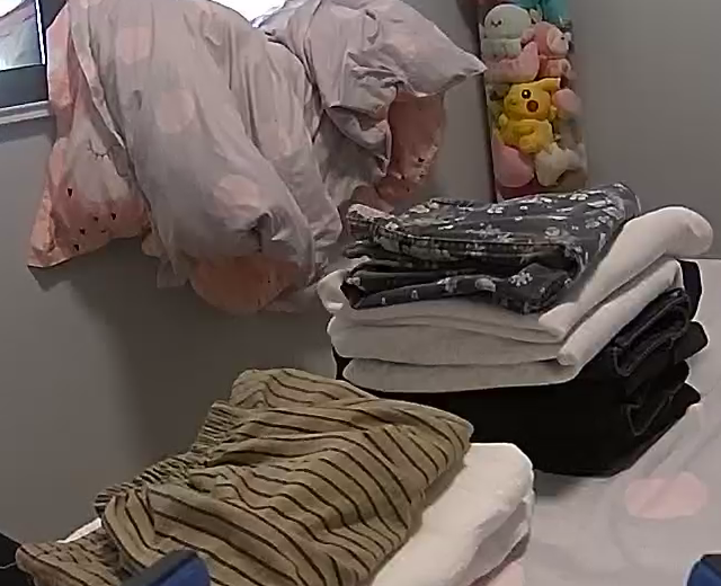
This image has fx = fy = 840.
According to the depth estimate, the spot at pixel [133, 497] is 0.5 meters from the camera.
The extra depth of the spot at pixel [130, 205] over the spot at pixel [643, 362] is 0.7 meters.
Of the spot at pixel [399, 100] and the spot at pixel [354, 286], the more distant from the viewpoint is the spot at pixel [399, 100].
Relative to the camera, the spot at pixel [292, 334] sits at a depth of 1.8 meters.
